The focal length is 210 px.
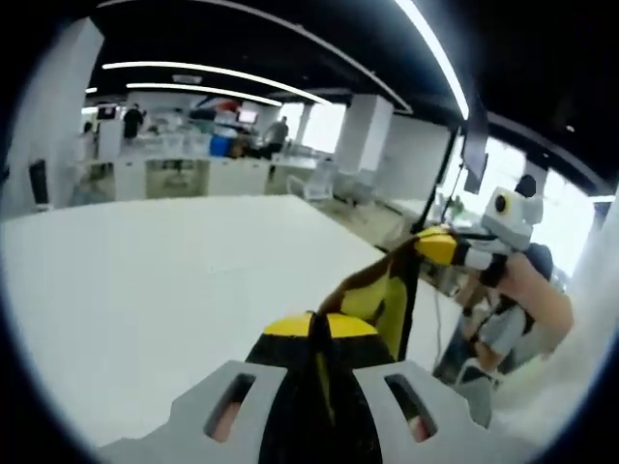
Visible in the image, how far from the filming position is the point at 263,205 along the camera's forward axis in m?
1.076

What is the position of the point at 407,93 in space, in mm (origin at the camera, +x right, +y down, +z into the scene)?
(1889, -2815, 3344)

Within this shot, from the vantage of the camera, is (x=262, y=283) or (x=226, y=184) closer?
(x=262, y=283)

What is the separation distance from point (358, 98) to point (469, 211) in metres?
3.492

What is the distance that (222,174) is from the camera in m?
2.143

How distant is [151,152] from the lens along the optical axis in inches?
64.14

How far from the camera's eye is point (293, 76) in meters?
4.074

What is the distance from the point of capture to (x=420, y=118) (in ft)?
13.507

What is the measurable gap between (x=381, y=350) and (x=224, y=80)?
22.301 ft

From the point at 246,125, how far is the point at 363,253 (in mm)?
4993

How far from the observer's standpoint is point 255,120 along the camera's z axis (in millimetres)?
4644

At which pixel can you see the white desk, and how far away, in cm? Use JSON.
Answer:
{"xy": [145, 280], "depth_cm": 38.3}

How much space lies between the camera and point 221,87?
484.5 cm

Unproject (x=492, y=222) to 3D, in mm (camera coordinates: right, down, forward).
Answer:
(240, -6, 205)

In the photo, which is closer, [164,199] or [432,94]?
[164,199]

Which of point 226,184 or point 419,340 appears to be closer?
point 419,340

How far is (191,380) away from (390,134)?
18.606 ft

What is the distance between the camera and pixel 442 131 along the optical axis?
380.3 cm

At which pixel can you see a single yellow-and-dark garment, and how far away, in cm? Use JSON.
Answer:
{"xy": [379, 295], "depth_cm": 17.4}
